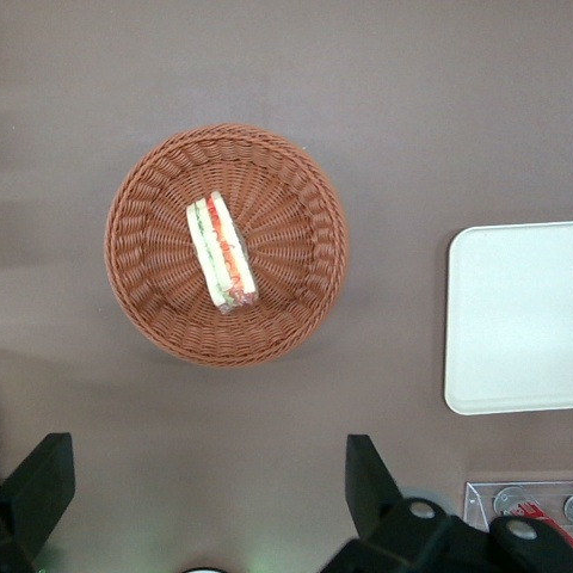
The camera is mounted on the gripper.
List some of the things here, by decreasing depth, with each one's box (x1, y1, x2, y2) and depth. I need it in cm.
- brown wicker basket: [105, 124, 347, 366]; 59.0 cm
- wrapped sandwich: [186, 191, 258, 314]; 51.7 cm

